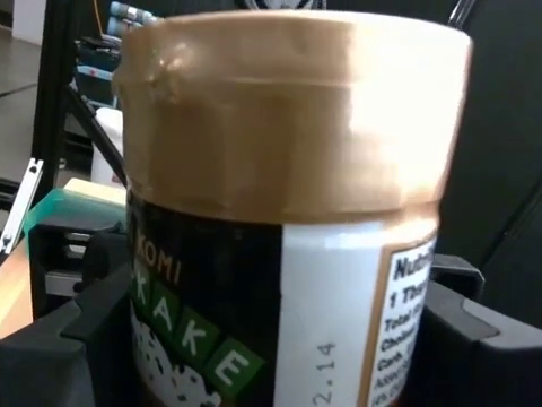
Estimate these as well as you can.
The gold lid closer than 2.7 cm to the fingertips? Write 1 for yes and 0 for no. 0
